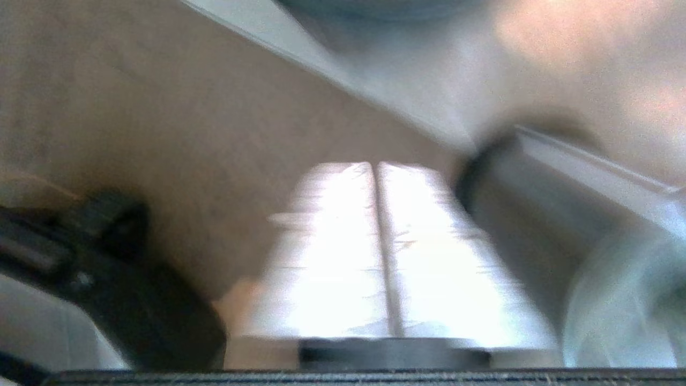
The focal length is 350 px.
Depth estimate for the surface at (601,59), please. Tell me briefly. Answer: Around 47.0cm.
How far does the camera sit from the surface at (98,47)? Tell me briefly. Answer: The camera is 51.4cm from the surface at (98,47).
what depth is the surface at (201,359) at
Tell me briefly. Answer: Depth: 48.8cm.
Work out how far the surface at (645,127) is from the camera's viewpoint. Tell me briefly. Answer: Close to 49.0cm.
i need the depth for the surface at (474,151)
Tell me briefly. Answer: About 51.6cm from the camera.
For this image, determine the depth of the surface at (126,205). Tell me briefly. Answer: It's about 51.9cm away.
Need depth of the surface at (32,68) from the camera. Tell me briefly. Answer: Its depth is about 53.1cm.
